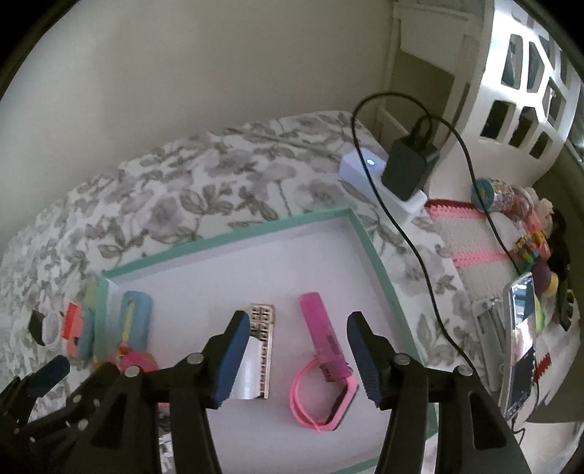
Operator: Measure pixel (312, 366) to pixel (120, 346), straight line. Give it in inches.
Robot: The distance is about 7.1 inches.
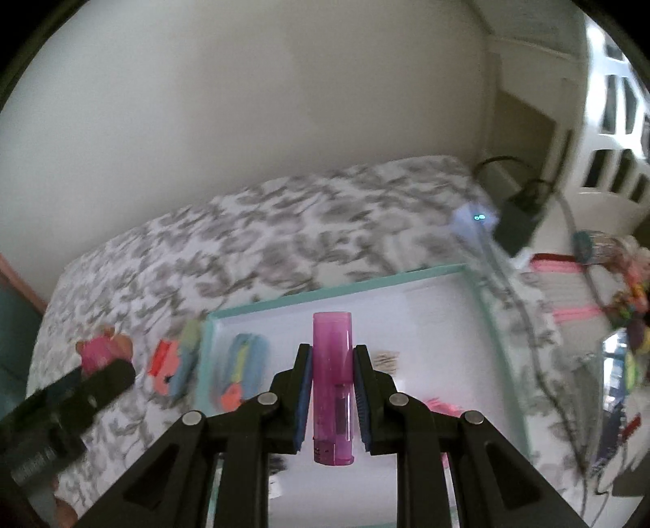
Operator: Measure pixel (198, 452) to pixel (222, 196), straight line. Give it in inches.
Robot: The distance is about 19.0 inches.
